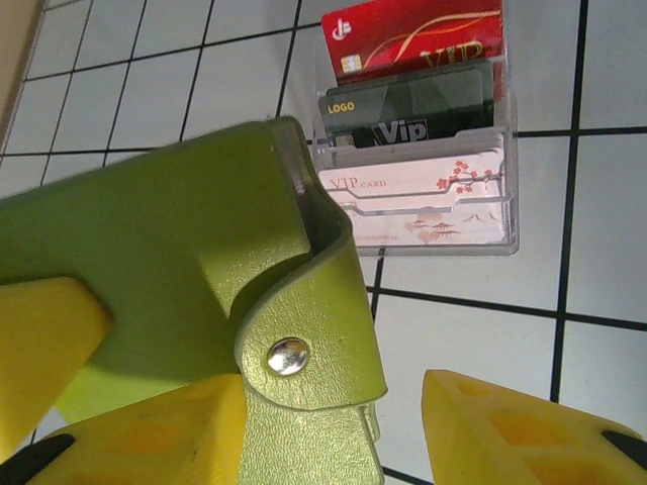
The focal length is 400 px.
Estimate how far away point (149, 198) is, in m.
0.080
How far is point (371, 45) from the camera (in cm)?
20.6
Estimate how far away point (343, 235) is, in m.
0.093
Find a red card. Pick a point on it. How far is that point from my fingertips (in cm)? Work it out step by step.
Where the fingertips would meet: pixel (332, 394), depth ≈ 9.3 cm
Red card: pixel (378, 37), depth ≈ 20.3 cm
Ahead = object depth - fingertip depth = 20.3 - 9.3 = 11.0 cm
Right of the fingertips ≈ 2.6 cm
Down from the fingertips ≈ -14.1 cm
Distance = sqrt(ahead^2 + right^2 + down^2) = sqrt(11.0^2 + 2.6^2 + (-14.1)^2) = 18.1 cm
